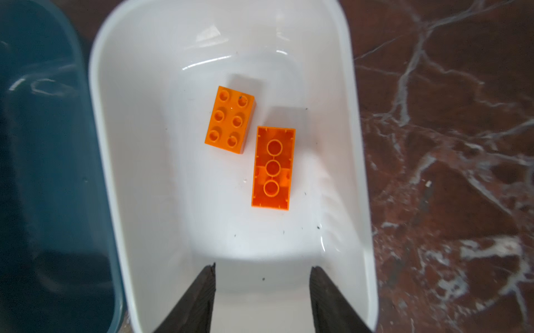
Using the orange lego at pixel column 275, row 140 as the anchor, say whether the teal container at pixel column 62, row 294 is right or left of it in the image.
left
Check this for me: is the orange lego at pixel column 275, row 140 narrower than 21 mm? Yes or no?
no
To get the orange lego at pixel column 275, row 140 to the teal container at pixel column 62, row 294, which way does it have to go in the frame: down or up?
down
